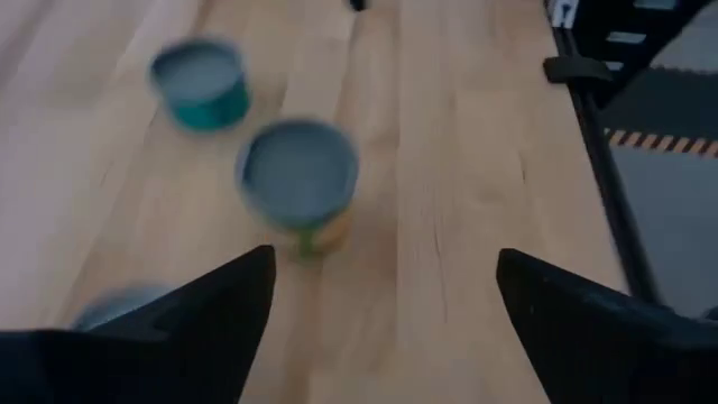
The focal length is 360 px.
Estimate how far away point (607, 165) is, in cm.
28.2
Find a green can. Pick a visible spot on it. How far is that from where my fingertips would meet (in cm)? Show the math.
Where the fingertips would meet: at (395, 269), depth ~ 11.0 cm
Green can: at (300, 174), depth ~ 19.4 cm
Ahead = object depth - fingertip depth = 19.4 - 11.0 = 8.4 cm
Right of the fingertips ~ -4.3 cm
Down from the fingertips ~ -3.6 cm
Straight-line distance = sqrt(ahead**2 + right**2 + down**2) = sqrt(8.4**2 + (-4.3)**2 + (-3.6)**2) = 10.1 cm
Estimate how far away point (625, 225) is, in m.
0.256
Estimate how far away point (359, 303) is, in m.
0.215
